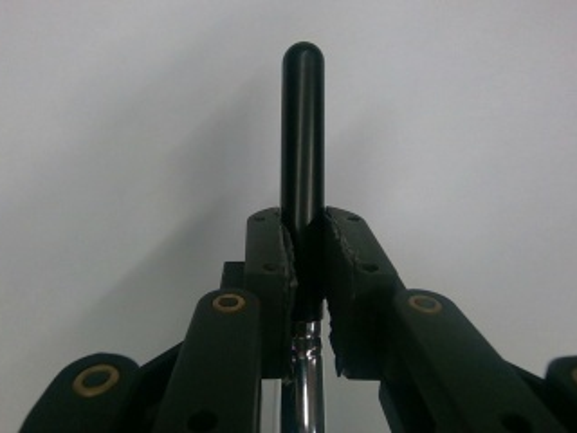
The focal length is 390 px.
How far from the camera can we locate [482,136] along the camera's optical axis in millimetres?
163

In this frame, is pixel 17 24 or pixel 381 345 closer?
pixel 381 345

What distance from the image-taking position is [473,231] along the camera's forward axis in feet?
0.517

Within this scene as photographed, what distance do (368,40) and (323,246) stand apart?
108 millimetres

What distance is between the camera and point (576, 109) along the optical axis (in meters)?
0.167

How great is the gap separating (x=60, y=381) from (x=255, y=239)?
47 mm

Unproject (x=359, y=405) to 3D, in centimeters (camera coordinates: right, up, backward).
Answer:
(2.6, -6.9, -14.5)

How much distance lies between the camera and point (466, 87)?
0.541 feet

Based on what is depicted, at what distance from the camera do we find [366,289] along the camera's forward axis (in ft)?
0.242

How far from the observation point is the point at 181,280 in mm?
147

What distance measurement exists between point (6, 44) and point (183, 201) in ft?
0.326

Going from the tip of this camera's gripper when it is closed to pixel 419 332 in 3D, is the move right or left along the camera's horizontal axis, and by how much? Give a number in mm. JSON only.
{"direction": "right", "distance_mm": 17}

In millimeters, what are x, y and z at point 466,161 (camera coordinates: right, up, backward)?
(71, 22, -161)

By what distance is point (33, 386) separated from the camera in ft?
0.454

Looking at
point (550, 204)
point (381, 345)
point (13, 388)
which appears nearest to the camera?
point (381, 345)

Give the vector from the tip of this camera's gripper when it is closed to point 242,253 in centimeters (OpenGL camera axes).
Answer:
(-2.2, -0.7, -3.6)

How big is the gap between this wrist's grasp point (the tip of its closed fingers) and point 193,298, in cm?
5.7

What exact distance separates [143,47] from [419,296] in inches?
5.75

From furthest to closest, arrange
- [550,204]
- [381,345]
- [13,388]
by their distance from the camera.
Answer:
[550,204], [13,388], [381,345]

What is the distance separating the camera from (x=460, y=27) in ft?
0.551

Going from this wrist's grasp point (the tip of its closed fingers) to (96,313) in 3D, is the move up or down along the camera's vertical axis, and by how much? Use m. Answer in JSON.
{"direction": "down", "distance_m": 0.029}

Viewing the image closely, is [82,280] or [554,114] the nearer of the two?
[82,280]

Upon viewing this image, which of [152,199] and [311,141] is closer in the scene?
[311,141]

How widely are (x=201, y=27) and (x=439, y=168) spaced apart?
0.372 ft

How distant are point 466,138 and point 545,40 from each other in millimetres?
56

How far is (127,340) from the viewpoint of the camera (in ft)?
0.469

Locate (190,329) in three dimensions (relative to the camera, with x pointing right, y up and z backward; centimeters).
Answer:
(-1.6, -1.9, -6.3)
